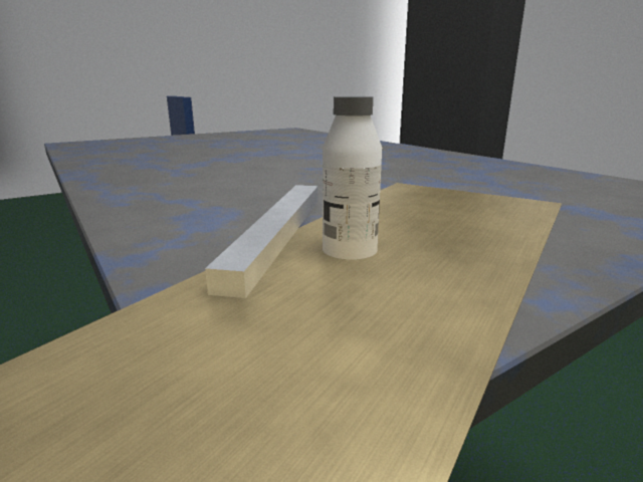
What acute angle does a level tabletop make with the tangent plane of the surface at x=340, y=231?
Roughly 90°.
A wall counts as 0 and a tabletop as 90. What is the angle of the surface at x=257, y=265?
Roughly 1°.
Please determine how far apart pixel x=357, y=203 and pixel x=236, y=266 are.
Roughly 10.5 cm.
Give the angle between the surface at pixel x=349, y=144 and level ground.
Roughly 67°.
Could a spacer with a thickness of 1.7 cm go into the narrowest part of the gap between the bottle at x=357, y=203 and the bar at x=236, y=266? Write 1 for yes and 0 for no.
1
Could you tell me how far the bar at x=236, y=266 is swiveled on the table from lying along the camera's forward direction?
Roughly 11°.
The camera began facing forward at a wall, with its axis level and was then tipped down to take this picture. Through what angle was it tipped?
Roughly 20°.
